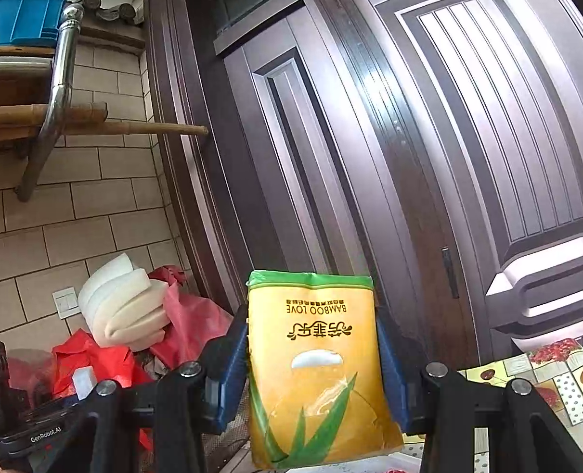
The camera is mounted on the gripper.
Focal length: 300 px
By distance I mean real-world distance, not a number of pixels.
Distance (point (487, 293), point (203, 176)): 1.031 m
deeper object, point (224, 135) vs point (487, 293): Point (224, 135)
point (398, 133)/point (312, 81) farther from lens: Point (312, 81)
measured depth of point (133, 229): 1.021 m
